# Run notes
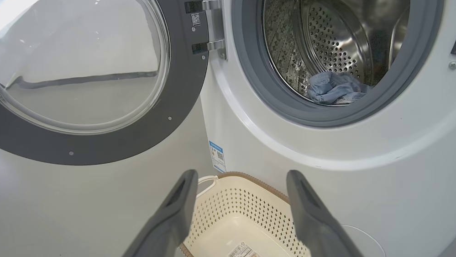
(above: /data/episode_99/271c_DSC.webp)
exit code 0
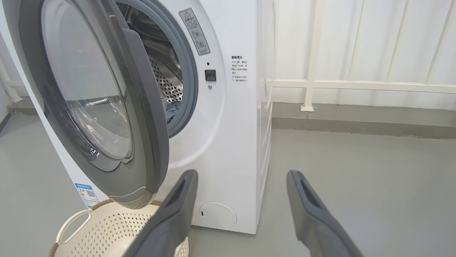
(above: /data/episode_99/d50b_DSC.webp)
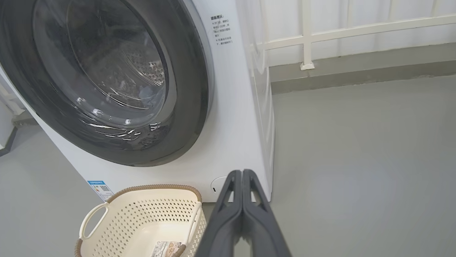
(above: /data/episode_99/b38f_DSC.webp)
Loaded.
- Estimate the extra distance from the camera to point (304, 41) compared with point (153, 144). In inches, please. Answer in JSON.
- {"result_in": 21.6}
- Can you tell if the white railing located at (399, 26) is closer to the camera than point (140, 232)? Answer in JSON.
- {"result": false}
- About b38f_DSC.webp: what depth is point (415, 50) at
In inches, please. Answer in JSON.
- {"result_in": 40.3}
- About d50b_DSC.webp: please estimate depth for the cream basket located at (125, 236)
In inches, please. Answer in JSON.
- {"result_in": 24.0}
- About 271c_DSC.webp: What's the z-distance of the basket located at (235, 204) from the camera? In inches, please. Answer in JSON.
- {"result_in": 22.3}
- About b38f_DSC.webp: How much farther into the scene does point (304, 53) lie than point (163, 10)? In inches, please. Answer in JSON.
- {"result_in": 29.1}
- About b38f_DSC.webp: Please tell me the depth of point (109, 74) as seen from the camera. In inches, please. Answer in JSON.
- {"result_in": 20.3}
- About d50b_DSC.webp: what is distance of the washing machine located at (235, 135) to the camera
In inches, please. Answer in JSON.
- {"result_in": 17.7}
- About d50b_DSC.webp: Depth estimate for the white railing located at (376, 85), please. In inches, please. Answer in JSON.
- {"result_in": 40.5}
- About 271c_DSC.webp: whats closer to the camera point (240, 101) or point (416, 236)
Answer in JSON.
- {"result": "point (416, 236)"}
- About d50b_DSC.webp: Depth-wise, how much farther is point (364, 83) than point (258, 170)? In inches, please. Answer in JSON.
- {"result_in": 20.9}
